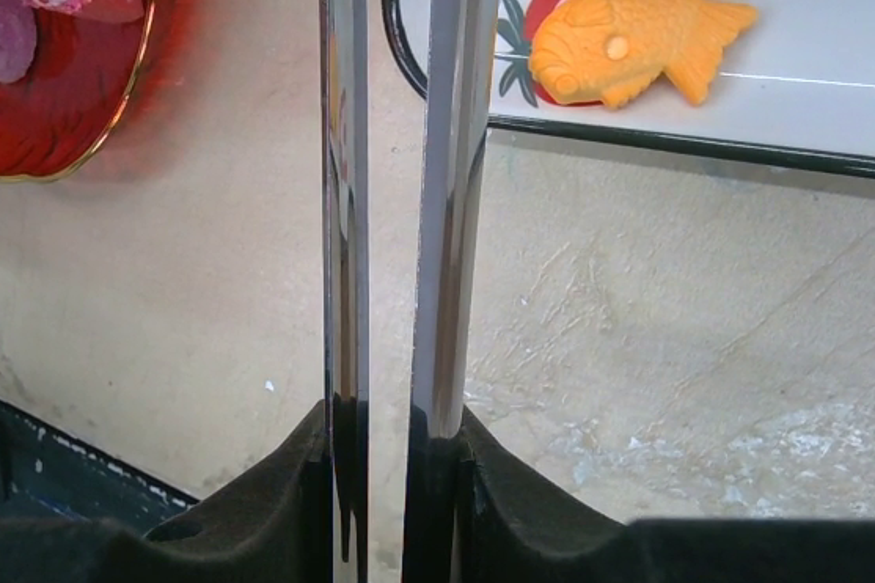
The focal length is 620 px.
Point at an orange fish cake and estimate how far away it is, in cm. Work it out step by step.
Pixel: (621, 36)
Edges: (535, 40), (742, 32)
Apparent size = √((742 − 535)² + (40 − 32)²) = 207 px
Physical size ≈ 5.9 cm
Distance from the camera = focal length × physical size / apparent size = 620 × 5.9 / 207 = 17.7 cm
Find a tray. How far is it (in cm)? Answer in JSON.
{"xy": [798, 101], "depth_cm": 17.9}
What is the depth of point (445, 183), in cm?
8.9
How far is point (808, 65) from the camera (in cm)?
17.7
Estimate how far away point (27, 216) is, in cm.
37.0
